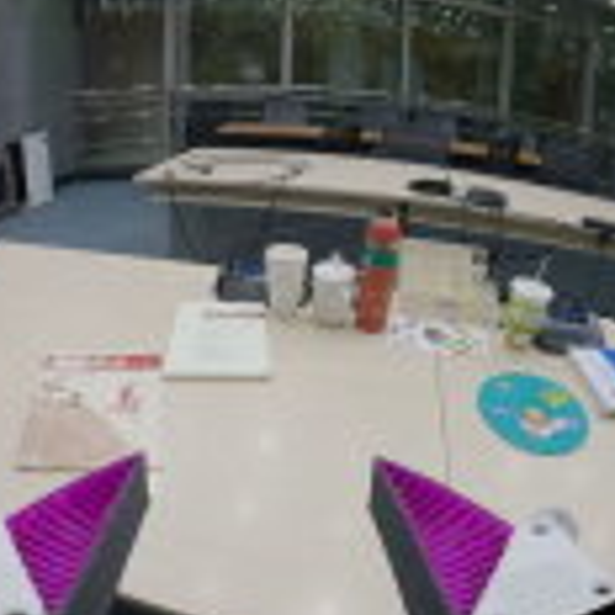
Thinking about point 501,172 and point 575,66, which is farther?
point 575,66

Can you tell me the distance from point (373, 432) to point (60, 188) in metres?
5.419

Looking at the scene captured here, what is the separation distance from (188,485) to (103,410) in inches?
7.88

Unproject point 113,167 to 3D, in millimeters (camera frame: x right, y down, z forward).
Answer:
(-2367, -1739, 5203)

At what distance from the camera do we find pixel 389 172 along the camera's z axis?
2.404m

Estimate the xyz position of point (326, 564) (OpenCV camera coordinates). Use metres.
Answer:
(0.027, 0.291, 0.468)

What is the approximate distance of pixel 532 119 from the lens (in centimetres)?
494.8

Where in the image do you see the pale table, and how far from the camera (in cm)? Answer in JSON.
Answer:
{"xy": [251, 442], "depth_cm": 63.8}

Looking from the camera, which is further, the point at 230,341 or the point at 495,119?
the point at 495,119

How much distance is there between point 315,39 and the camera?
15.601 ft

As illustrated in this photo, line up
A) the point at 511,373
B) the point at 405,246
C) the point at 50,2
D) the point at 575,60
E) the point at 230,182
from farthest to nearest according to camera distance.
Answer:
1. the point at 575,60
2. the point at 50,2
3. the point at 230,182
4. the point at 405,246
5. the point at 511,373

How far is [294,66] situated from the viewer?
4908 mm

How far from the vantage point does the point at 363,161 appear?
2.625m

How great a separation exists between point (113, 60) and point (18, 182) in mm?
2010

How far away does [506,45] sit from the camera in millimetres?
4570

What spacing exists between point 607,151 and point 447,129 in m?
2.511

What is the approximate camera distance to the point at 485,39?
4604 millimetres

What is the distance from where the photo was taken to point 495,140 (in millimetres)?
3018
